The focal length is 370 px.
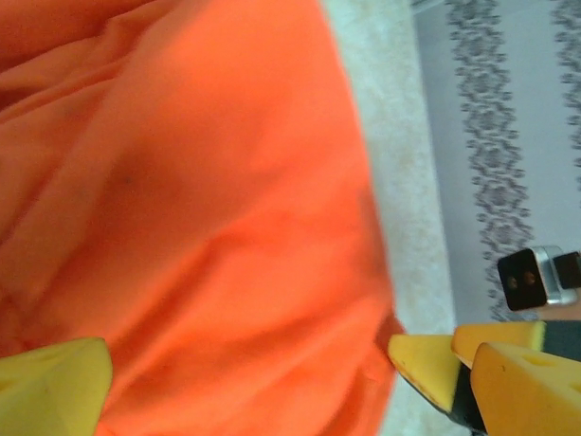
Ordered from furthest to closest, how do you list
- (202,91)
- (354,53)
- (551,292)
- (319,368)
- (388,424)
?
(354,53) → (388,424) → (551,292) → (319,368) → (202,91)

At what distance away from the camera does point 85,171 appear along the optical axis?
0.438 ft

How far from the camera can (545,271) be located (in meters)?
0.248

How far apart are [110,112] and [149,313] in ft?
0.252

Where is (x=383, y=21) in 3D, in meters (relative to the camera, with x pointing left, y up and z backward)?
(-0.115, 0.243, -0.462)

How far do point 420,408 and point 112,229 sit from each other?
0.386 meters

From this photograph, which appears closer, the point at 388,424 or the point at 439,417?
the point at 388,424

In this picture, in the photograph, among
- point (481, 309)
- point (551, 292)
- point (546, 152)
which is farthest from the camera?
point (481, 309)

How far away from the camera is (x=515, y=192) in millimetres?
554

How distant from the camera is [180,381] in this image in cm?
14.9

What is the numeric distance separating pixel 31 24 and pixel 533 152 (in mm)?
603

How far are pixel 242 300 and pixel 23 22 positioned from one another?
139 mm

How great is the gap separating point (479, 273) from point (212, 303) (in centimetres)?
54.1

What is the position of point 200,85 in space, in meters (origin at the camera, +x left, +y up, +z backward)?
(0.039, 0.058, -0.163)

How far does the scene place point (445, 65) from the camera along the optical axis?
611mm

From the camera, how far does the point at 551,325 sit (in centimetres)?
17.0

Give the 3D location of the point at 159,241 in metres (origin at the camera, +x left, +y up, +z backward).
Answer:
(0.051, -0.009, -0.144)

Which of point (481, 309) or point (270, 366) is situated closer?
point (270, 366)

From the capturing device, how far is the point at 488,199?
1.887 feet

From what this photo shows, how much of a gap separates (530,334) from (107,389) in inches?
6.85

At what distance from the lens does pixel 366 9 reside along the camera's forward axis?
0.422 meters

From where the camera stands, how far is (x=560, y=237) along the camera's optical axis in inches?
20.49

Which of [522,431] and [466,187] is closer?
[522,431]
